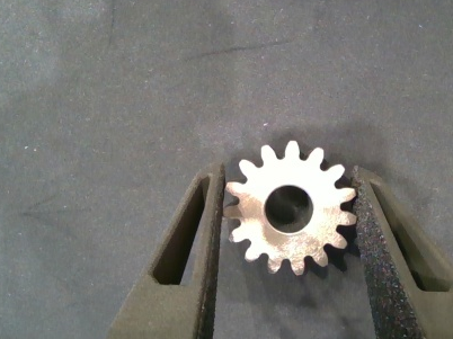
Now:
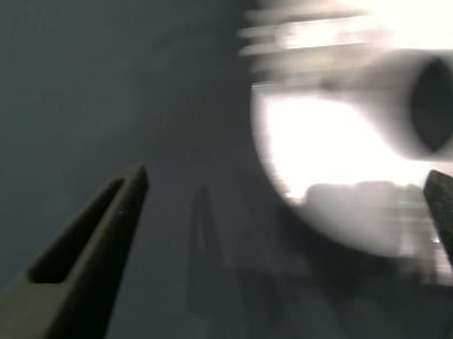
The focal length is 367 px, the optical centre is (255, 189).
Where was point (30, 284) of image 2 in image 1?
on the gripper
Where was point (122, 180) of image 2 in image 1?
on the gripper
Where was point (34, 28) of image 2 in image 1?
out of view
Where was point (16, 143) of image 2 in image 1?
out of view
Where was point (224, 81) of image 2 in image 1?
out of view
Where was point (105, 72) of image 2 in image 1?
out of view
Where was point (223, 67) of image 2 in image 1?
out of view
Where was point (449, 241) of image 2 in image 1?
on the gripper
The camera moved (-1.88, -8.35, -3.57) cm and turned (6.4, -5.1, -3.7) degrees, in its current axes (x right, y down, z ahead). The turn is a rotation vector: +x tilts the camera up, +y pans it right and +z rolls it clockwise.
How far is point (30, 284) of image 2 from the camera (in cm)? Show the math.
Same point in image 1: it moves with the camera, so can't triangulate
Depth ≈ 7.6 cm
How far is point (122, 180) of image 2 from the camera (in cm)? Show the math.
Same point in image 1: it moves with the camera, so can't triangulate
Depth ≈ 11.4 cm
